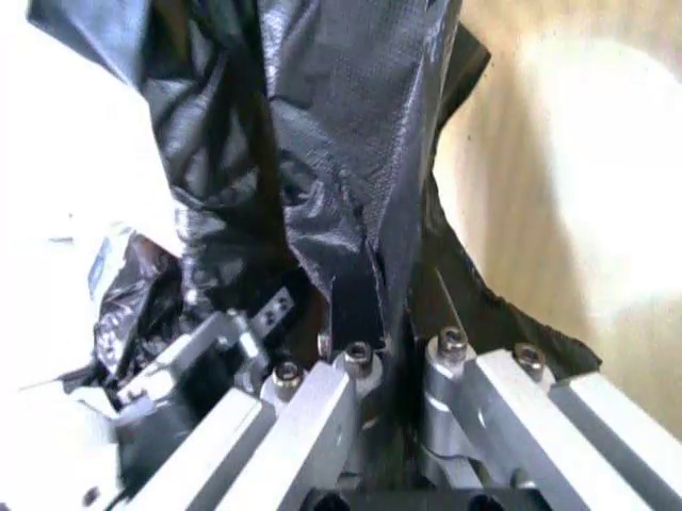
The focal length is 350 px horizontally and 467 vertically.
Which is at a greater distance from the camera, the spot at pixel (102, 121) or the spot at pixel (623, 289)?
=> the spot at pixel (102, 121)
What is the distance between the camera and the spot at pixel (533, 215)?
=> about 278 mm
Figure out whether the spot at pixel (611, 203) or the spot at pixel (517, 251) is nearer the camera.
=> the spot at pixel (611, 203)
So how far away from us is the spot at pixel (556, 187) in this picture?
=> about 257 mm
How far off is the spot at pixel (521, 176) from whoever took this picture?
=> about 267 mm
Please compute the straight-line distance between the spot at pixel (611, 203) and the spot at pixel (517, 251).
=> about 76 mm
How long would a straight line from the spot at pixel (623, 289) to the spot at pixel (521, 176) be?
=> about 95 mm
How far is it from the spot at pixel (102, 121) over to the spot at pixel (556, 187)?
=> about 572 mm
